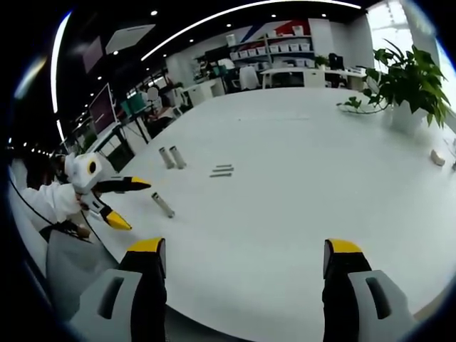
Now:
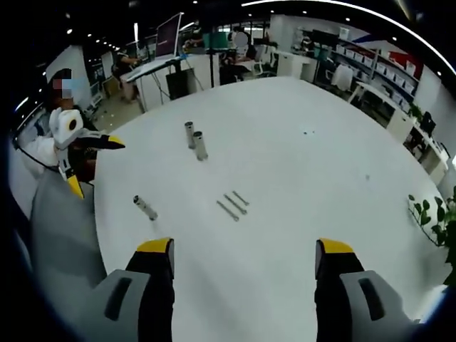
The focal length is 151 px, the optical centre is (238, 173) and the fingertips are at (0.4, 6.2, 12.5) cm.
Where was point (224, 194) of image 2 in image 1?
[212, 170]
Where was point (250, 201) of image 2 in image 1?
[231, 163]
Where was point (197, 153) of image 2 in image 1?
[177, 166]
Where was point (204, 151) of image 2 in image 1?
[182, 161]
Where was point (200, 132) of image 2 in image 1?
[174, 146]
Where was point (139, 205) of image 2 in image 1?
[156, 200]
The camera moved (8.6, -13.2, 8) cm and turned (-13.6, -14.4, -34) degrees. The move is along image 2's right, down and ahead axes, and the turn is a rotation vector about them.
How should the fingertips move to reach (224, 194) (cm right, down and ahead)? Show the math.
Match in image 1: (212, 170)
Lens distortion: small
Without the rotation = (212, 170) rotated by (13.6, 14.4, 34) degrees = (265, 132)
Parallax in y = 132 - 194 = -62 px
Pixels from centre = 132 - 173 = -41 px
Depth = (focal length · move down - pixels from centre · move ahead) / parallax = (151 · (-13.2) - (-41) · 8) / (-62) = (-1993.2 - (-328)) / (-62) = -1665.2 / (-62) = 26.9 cm
Right of the camera = (x - centre x) · depth / focal length = (224 - 238) · 26.9 / 151 = -2.5 cm
Down from the camera = (y - centre y) · depth / focal length = (194 - 173) · 26.9 / 151 = 3.7 cm
From the fingertips = (right, down, depth) - fingertips = (-2.5, 3.7, 26.9) - (0.4, 6.2, 12.5) = (-2.9, -2.5, 14.4) cm
Would the fingertips close on that exact spot? no
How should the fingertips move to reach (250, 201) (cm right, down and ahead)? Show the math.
Match in image 1: (231, 163)
Lens distortion: small
Without the rotation = (231, 163) rotated by (13.6, 14.4, 34) degrees = (286, 136)
Parallax in y = 136 - 201 = -65 px
Pixels from centre = 136 - 173 = -37 px
Depth = (focal length · move down - pixels from centre · move ahead) / parallax = (151 · (-13.2) - (-37) · 8) / (-65) = (-1993.2 - (-296)) / (-65) = -1697.2 / (-65) = 26.1 cm
Right of the camera = (x - centre x) · depth / focal length = (250 - 238) · 26.1 / 151 = 2.1 cm
Down from the camera = (y - centre y) · depth / focal length = (201 - 173) · 26.1 / 151 = 4.8 cm
From the fingertips = (right, down, depth) - fingertips = (2.1, 4.8, 26.1) - (0.4, 6.2, 12.5) = (1.7, -1.4, 13.6) cm
Would the fingertips close on that exact spot? no
